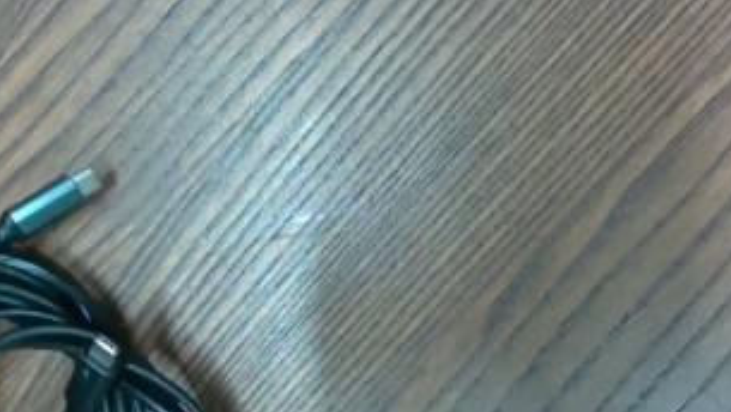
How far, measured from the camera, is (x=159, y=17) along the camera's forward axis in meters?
0.243

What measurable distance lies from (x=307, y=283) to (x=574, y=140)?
0.091 metres

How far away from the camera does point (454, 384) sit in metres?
0.241

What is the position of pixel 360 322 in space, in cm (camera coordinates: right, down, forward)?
(-0.2, 3.7, 24.2)

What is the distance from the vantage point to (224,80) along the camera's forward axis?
0.243 m

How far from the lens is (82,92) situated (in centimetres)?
24.5

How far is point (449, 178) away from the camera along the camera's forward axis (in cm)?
24.0

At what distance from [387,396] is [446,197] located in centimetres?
6.5

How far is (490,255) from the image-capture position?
24.0 cm

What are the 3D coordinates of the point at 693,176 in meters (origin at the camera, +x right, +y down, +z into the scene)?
(0.096, -0.008, 0.236)

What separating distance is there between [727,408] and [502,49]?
12.8cm

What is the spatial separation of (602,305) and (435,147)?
0.070m

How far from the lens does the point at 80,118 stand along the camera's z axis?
0.805 feet

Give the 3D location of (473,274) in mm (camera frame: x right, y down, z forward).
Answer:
(33, 21, 240)

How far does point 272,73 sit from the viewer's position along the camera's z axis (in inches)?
9.53

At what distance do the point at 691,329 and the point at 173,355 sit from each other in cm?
16.0

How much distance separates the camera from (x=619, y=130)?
0.237 m

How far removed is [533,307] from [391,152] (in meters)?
0.064
